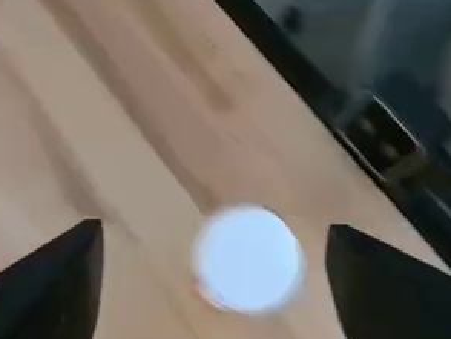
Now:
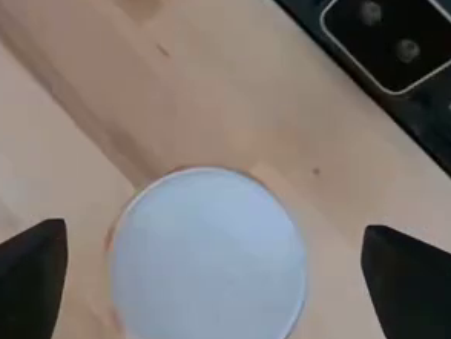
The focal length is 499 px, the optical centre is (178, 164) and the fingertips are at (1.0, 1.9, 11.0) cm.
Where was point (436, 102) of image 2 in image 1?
[414, 188]
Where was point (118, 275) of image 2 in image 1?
[200, 256]
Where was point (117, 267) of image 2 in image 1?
[199, 256]
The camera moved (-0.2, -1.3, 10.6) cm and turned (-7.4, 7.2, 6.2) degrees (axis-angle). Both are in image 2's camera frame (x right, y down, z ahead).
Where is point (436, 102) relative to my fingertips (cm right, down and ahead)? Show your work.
Match in image 1: (414, 188)
Lens distortion: small
Without the rotation = (414, 188) rotated by (7.4, -7.2, -6.2) degrees = (340, 103)
Parallax in x = 340 - 436 = -96 px
Pixels from centre = 340 - 178 = 162 px
Depth = (focal length * move right - pixels from centre * move ahead) / parallax = (499 * (-0.2) - 162 * 10.6) / (-96) = (-99.8 - 1717.2) / (-96) = -1817 / (-96) = 18.9 cm
Right of the camera = (x - centre x) * depth / focal length = (436 - 178) * 18.9 / 499 = 9.8 cm
Down from the camera = (y - centre y) * depth / focal length = (102 - 164) * 18.9 / 499 = -2.3 cm
Offset = (right, down, depth) - fingertips = (9.8, -2.3, 18.9) - (1.0, 1.9, 11.0) = (8.8, -4.2, 7.9) cm
Would the fingertips close on that exact spot? no
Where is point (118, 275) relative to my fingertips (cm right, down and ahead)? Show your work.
Match in image 1: (200, 256)
Lens distortion: small
Without the rotation = (200, 256) rotated by (7.4, -7.2, -6.2) degrees = (144, 191)
Parallax in y = 191 - 275 = -84 px
Pixels from centre = 191 - 164 = 27 px
Depth = (focal length * move down - pixels from centre * move ahead) / parallax = (499 * (-1.3) - 27 * 10.6) / (-84) = (-648.7 - 286.2) / (-84) = -934.9 / (-84) = 11.1 cm
Right of the camera = (x - centre x) * depth / focal length = (118 - 178) * 11.1 / 499 = -1.3 cm
Down from the camera = (y - centre y) * depth / focal length = (275 - 164) * 11.1 / 499 = 2.5 cm
Offset = (right, down, depth) - fingertips = (-1.3, 2.5, 11.1) - (1.0, 1.9, 11.0) = (-2.3, 0.6, 0.1) cm
Would the fingertips close on that exact spot? maybe
